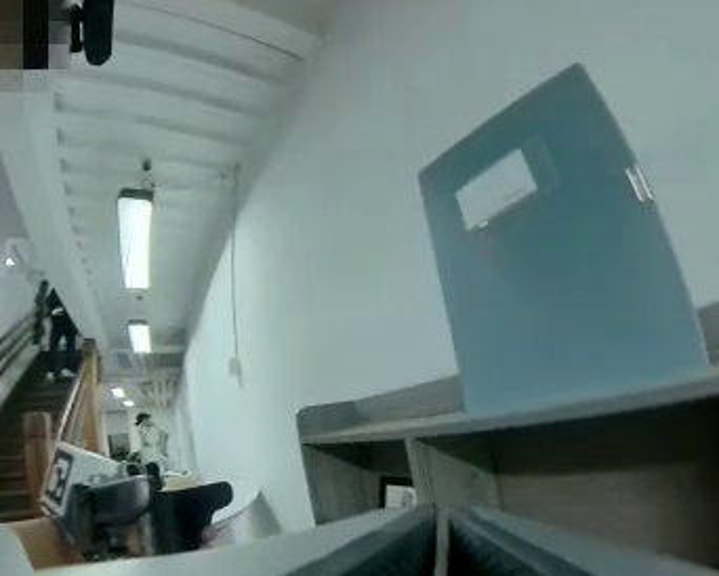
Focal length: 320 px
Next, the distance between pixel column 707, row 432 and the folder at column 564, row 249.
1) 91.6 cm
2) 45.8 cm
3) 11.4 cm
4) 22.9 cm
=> 4
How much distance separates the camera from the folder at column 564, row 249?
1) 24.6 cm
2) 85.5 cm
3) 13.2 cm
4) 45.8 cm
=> 1
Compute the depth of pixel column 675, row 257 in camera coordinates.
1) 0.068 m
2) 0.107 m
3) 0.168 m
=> 3
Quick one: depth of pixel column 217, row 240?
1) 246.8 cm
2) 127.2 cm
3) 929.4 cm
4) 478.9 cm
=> 1
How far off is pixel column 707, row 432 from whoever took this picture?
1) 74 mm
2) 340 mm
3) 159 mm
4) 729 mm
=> 3
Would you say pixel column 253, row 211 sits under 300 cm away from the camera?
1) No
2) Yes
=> 2
